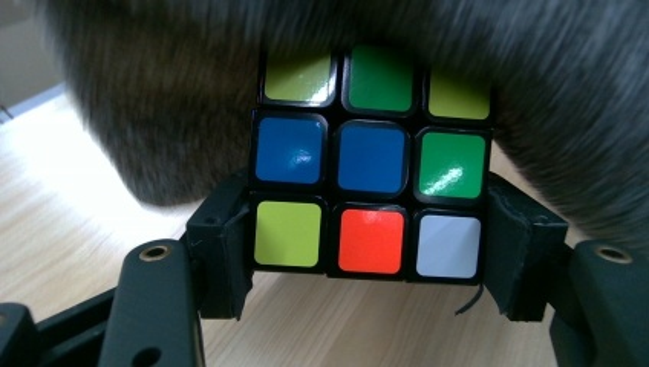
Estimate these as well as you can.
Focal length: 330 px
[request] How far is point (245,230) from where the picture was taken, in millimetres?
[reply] approx. 85 mm
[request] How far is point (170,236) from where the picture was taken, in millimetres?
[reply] approx. 219 mm
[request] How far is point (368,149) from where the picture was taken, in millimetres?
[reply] approx. 85 mm
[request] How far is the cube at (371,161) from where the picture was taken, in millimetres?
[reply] approx. 85 mm
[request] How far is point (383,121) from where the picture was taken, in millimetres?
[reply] approx. 85 mm
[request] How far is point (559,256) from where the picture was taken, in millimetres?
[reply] approx. 71 mm
